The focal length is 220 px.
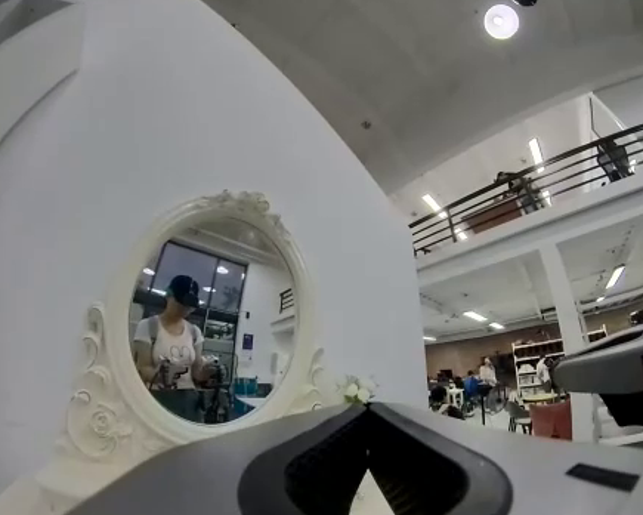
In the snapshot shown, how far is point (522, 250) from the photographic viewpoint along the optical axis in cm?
222.1

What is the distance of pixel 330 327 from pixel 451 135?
5.018 m

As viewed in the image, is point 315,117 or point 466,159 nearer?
point 315,117

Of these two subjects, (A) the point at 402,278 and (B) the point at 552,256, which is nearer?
(A) the point at 402,278

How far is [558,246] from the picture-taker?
6.154 feet

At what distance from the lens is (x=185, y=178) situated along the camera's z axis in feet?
2.025

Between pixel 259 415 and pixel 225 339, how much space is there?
8.48 inches

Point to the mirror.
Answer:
(204, 332)

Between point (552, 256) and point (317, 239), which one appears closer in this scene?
point (317, 239)

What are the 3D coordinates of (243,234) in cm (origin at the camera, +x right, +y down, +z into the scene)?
(-24.8, -7.5, 71.6)

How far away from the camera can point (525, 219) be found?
225.5 centimetres

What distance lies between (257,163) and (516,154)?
221.15 inches

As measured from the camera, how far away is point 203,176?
65.2 cm

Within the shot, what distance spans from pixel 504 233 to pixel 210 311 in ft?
11.239

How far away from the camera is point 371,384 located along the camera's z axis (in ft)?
2.146

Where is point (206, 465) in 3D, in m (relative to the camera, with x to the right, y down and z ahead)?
(-0.038, 0.059, 0.048)

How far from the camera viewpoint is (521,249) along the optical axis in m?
2.242

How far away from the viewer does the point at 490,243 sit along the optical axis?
2.628 m
